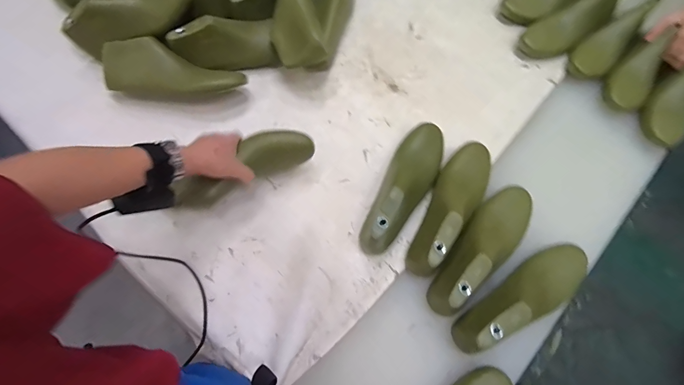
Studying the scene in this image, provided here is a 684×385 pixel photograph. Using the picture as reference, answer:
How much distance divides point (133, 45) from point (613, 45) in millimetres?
901

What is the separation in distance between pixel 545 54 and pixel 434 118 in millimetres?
282

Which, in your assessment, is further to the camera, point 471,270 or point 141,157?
point 471,270

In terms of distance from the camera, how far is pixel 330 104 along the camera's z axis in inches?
26.02

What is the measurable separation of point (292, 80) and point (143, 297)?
87.9 centimetres

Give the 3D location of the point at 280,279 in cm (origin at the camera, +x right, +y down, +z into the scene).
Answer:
(-9.7, 13.5, 54.1)

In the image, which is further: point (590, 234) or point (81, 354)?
point (590, 234)

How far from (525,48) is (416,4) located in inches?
9.86

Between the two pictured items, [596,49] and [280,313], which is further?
[596,49]

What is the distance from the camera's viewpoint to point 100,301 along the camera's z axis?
1.033 meters

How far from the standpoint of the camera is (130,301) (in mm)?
1081

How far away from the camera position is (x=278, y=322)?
0.519 meters

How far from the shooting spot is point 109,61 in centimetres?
60.0

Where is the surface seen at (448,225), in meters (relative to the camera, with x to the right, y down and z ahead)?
(0.151, 0.046, 0.490)

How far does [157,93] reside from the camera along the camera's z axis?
0.629 metres

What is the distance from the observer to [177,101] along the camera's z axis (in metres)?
0.636

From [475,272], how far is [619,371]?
0.337 metres

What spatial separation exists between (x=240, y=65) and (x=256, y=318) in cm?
45.6

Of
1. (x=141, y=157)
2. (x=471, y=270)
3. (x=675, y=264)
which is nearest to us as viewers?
(x=141, y=157)

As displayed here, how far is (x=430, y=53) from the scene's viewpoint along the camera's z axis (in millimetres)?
726

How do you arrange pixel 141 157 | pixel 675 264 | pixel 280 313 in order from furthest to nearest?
pixel 675 264 > pixel 280 313 > pixel 141 157

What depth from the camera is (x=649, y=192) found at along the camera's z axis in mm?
685

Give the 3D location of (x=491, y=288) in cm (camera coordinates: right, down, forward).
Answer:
(23.3, 14.9, 53.7)
